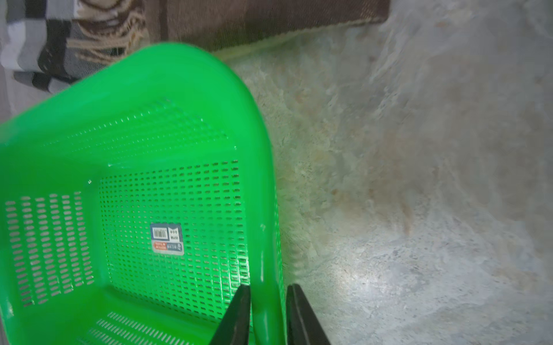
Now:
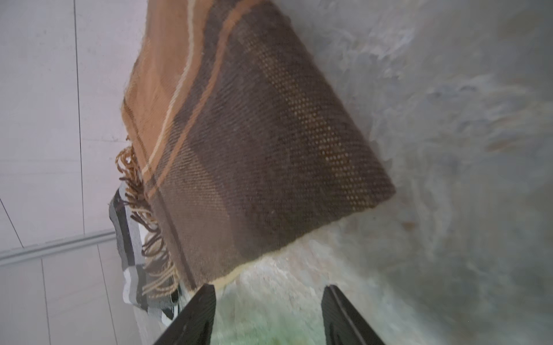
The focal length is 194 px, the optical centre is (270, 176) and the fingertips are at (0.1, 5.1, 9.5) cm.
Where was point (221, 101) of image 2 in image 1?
out of view
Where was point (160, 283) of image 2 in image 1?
[99, 47]
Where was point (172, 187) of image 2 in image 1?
out of view
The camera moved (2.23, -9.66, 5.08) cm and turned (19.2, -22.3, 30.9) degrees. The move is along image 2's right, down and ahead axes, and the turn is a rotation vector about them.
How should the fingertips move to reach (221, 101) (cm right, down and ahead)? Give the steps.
Same point in image 1: out of view, so can't triangulate
Depth by eye ~ 11.4 cm
Right of the camera ~ -2.9 cm
Down from the camera ~ -4.2 cm
From the fingertips = (right, down, depth) - fingertips = (-2.9, -4.2, 11.4) - (0.1, 5.1, 9.5) = (-3.0, -9.3, 1.9) cm
Is that point where the fingertips would close? no
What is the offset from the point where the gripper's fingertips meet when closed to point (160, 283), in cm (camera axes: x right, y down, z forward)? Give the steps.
Same point in image 1: (99, 47)
Lens distortion: small, but non-square pixels can throw off triangulation
Depth by eye ~ 28.2 cm
Right of the camera ~ -16.1 cm
Down from the camera ~ 14.4 cm
From the fingertips = (right, down, depth) - fingertips = (-16.1, 14.4, 28.2) - (0.1, 5.1, 9.5) = (-16.2, 9.3, 18.7) cm
Is that point where the fingertips would close? no
